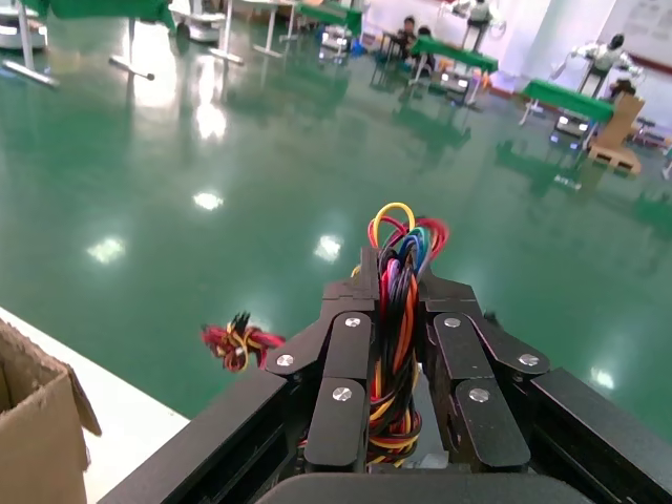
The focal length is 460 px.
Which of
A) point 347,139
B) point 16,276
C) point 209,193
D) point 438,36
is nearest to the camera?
point 16,276

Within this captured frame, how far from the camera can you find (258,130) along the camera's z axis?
313.6 centimetres

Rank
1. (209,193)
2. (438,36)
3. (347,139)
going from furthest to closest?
(438,36)
(347,139)
(209,193)

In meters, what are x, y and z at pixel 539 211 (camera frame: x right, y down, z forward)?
(1.508, -0.300, 3.310)

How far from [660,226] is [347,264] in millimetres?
2976

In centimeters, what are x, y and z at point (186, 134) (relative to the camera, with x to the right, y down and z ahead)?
(-90.7, -71.2, 284.9)

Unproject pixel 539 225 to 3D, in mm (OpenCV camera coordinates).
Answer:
(1423, -187, 3123)

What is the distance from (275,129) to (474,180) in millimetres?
1532

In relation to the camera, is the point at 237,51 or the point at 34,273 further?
the point at 237,51

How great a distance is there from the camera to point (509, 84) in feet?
19.248

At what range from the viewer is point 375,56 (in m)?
5.492

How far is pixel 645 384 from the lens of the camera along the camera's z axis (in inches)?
80.69

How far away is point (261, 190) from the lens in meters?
2.532

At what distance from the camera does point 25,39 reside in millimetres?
2618

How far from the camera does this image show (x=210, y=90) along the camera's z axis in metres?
3.496

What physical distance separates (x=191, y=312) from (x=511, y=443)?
1756 millimetres

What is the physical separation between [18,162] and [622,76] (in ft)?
19.917

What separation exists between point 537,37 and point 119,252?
18.455 feet

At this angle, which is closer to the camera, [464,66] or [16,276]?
[16,276]

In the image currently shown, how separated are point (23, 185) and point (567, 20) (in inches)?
231.60

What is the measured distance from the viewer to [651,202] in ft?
13.046

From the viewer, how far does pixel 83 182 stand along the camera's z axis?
7.256 feet

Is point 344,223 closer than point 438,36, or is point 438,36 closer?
point 344,223
